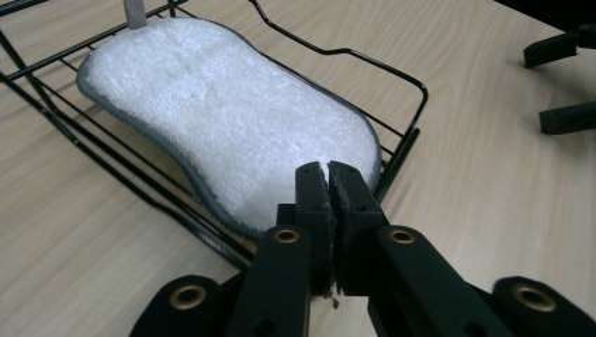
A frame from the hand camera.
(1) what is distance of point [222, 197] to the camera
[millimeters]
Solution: ~130 millimetres
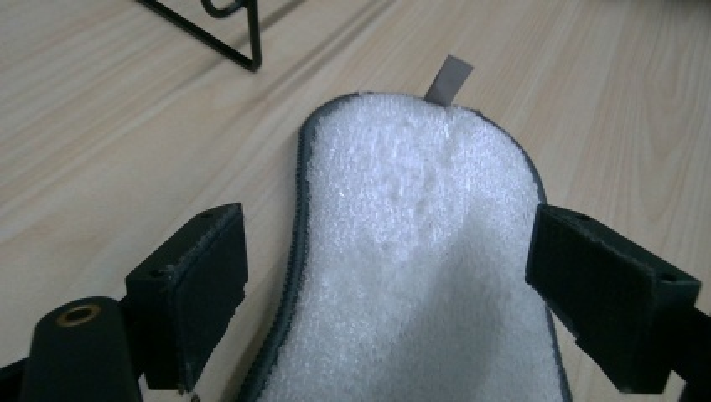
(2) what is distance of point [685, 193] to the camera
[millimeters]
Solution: ~173 millimetres
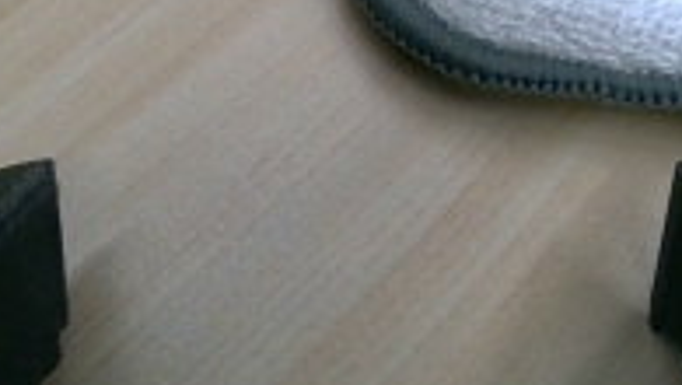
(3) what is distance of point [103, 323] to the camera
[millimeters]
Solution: ~103 millimetres
